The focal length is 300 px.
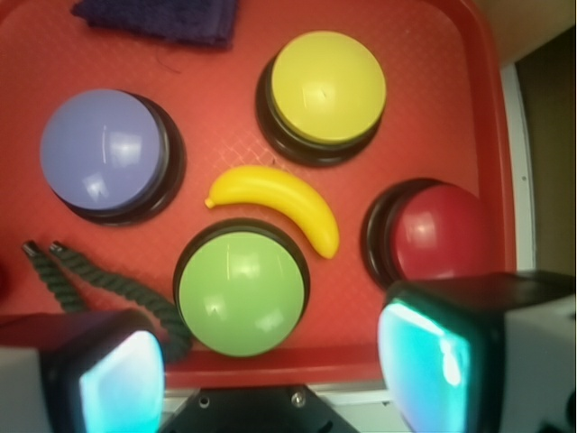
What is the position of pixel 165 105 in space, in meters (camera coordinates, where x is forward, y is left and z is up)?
(0.200, 0.074, 0.079)

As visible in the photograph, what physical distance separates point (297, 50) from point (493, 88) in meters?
0.157

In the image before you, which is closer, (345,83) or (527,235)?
(345,83)

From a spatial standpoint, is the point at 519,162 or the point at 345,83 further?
the point at 519,162

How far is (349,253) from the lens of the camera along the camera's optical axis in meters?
0.208

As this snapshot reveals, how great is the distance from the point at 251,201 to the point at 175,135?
0.211 ft

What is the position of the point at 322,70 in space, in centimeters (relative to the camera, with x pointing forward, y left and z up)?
(17.6, -2.9, 9.0)

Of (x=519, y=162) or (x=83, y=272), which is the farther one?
(x=519, y=162)

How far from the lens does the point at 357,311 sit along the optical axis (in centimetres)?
20.8

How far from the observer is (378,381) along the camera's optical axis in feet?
0.659

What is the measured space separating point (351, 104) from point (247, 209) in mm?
93

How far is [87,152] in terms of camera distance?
0.530 ft

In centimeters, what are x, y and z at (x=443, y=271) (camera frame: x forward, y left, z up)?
(18.4, -10.7, -3.2)

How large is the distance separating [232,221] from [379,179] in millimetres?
109

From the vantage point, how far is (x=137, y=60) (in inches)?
7.88

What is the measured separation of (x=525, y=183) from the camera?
0.235 m

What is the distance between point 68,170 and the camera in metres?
0.161

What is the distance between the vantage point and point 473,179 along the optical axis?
0.725ft

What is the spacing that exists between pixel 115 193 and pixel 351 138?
140mm

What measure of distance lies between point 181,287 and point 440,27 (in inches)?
10.83

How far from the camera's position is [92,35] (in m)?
0.198
